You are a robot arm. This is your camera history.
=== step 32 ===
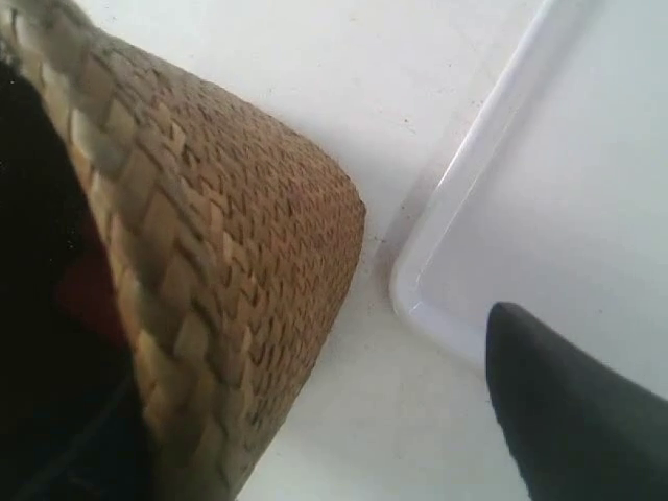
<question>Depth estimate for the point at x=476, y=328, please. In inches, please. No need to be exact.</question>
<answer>Maybe 12 in.</answer>
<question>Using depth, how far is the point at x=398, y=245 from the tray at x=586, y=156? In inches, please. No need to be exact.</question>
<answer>About 5 in, straight-line.</answer>
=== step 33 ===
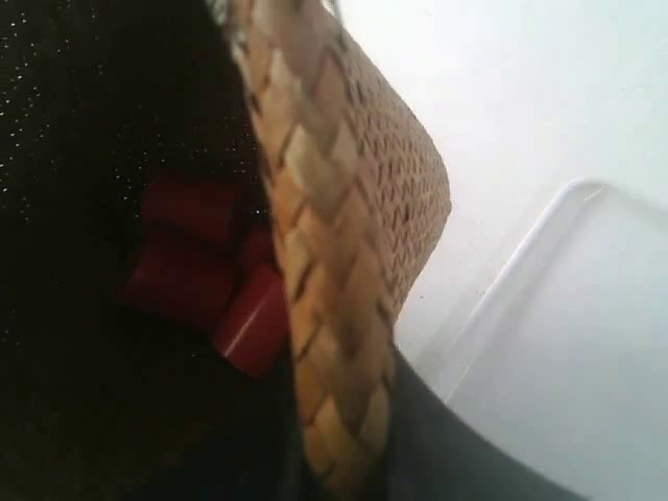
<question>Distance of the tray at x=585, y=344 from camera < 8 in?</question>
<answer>No.</answer>
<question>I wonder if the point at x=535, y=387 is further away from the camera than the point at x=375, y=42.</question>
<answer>No.</answer>
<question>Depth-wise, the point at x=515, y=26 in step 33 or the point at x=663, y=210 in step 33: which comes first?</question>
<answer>That's the point at x=663, y=210 in step 33.</answer>
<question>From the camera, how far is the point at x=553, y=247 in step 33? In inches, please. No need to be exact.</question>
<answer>15 in or so.</answer>
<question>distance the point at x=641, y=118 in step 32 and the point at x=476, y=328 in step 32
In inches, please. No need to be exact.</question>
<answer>Just about 6 in.</answer>
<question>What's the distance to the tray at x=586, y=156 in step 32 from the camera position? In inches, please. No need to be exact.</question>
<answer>11 in from the camera.</answer>
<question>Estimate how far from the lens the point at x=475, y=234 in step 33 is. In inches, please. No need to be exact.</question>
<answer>Its depth is about 15 in.</answer>
